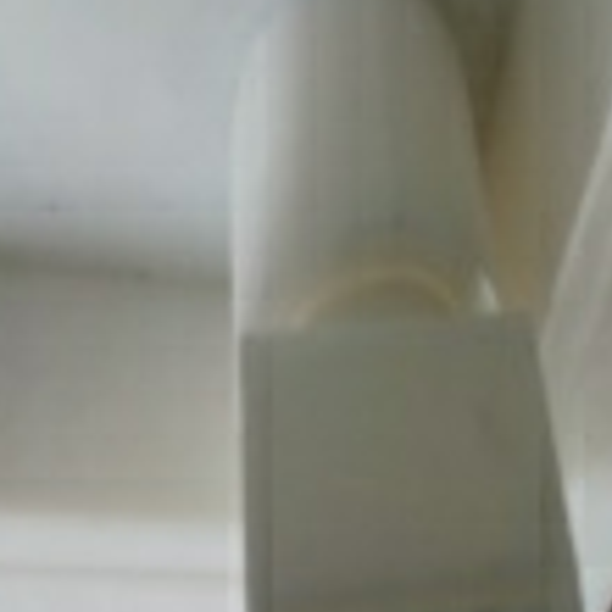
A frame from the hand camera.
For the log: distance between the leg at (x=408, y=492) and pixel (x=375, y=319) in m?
0.012 m
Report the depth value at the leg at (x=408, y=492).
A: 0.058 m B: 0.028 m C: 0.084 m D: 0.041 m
C: 0.084 m
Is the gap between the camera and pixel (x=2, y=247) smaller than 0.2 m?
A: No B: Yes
B: Yes
